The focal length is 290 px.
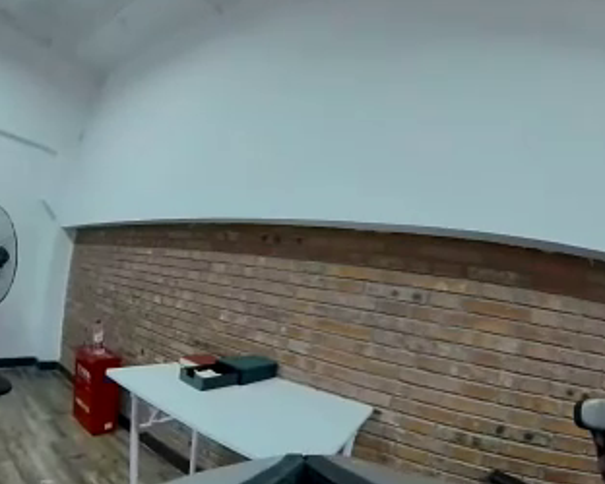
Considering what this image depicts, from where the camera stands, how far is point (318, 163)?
3.972 ft

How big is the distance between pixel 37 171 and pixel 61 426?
7.560 ft

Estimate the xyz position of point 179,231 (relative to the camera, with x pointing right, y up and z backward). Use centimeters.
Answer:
(-73.9, 8.4, -171.8)

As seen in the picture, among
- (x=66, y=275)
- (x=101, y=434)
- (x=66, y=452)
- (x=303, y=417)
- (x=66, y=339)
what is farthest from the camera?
(x=66, y=275)

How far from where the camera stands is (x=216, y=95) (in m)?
1.673

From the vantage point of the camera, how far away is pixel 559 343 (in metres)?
0.761

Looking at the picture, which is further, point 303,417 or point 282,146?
point 282,146

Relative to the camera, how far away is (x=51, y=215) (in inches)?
93.66

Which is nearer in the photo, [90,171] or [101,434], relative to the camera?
[101,434]

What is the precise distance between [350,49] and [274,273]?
111.8 centimetres

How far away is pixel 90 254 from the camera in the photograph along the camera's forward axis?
2.262m

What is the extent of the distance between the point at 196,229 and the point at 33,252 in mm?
2010

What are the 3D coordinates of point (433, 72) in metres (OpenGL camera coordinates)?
(0.514, 0.703, -1.107)

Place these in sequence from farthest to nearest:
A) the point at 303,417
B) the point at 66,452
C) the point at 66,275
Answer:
1. the point at 66,275
2. the point at 66,452
3. the point at 303,417

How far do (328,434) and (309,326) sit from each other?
0.530 meters

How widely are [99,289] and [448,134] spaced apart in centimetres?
248.4

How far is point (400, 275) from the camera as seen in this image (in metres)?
1.078

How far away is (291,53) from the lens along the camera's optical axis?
1491mm

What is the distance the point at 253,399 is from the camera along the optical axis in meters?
0.860

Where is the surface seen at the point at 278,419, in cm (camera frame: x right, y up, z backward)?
(-7.0, -50.6, -73.5)

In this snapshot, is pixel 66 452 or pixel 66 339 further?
pixel 66 339

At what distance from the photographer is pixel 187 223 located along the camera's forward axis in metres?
1.698

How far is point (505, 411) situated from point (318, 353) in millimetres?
735
